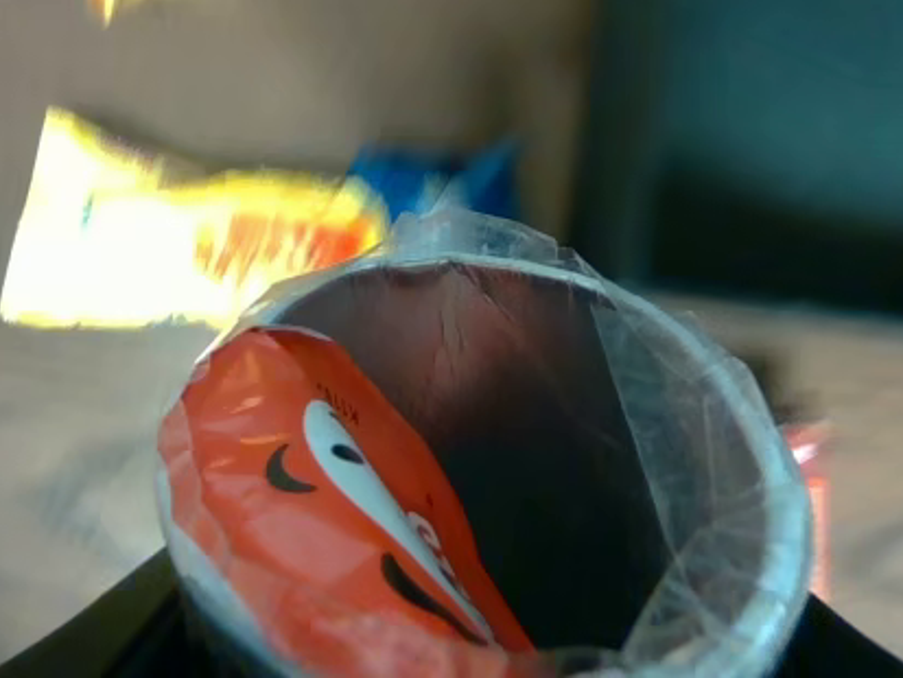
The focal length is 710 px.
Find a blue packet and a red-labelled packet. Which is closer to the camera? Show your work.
Blue packet: pixel (418, 184), depth ~ 26.0 cm
Red-labelled packet: pixel (315, 506), depth ~ 6.4 cm
Comparison: 6.4 < 26.0
Answer: red-labelled packet
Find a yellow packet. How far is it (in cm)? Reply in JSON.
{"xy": [151, 248], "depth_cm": 23.2}
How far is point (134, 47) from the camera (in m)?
0.256
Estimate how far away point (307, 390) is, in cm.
7.6
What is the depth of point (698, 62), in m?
0.262
